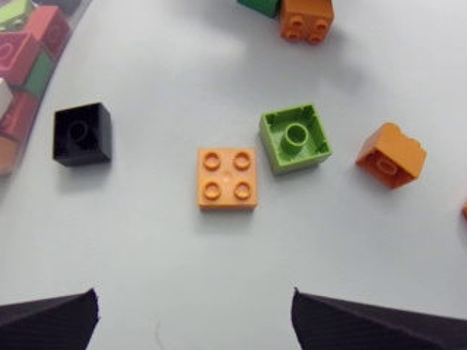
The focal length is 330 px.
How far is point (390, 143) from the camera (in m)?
0.155
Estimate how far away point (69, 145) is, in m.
0.191
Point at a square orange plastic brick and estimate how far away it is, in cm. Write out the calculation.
Position in the image: (225, 164)
Endpoints: (197, 178), (256, 178)
Size in pixels = 256 - 197 = 59 px
True size ≈ 3.1 cm
Distance from the camera = focal length · true size / size in pixels = 330 · 3.1 / 59 = 17.3 cm
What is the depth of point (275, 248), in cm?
18.5
